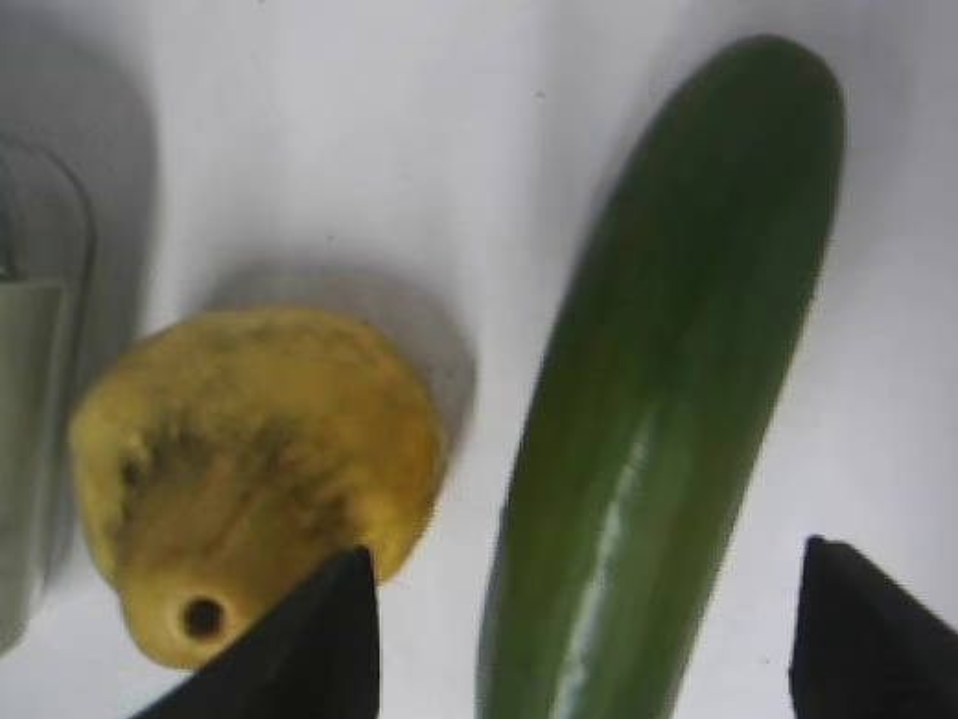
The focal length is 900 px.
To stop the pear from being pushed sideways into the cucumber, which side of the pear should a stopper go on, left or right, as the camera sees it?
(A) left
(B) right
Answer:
B
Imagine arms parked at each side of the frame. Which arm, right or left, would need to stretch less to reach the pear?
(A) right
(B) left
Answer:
B
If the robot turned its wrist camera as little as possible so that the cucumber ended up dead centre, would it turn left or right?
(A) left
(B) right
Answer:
B
